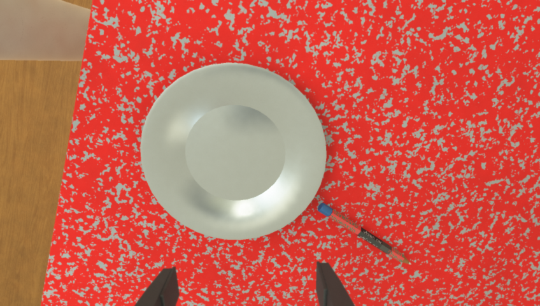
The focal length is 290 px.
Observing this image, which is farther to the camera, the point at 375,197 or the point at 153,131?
the point at 375,197

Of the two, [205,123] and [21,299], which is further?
[21,299]

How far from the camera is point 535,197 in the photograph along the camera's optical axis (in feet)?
1.07

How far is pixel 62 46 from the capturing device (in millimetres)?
417

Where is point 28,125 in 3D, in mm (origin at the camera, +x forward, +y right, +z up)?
(882, -724, 83)

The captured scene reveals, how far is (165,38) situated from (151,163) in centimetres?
11.6

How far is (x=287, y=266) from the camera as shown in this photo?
341mm

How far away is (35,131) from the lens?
88.7 centimetres

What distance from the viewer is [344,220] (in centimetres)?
31.5

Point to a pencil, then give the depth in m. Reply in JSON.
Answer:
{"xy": [362, 233], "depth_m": 0.320}

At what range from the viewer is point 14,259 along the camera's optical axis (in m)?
1.01

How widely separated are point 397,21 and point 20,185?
1151mm

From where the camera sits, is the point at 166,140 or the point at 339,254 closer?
the point at 166,140

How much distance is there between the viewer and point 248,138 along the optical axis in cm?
29.1

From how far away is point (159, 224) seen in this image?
320 mm

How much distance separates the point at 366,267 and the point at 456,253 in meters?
0.11

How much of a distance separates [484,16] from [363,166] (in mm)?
174

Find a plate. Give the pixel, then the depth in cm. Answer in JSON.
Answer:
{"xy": [233, 151], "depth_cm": 29.4}

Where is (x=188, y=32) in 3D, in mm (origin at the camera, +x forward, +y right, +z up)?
(265, -73, 109)
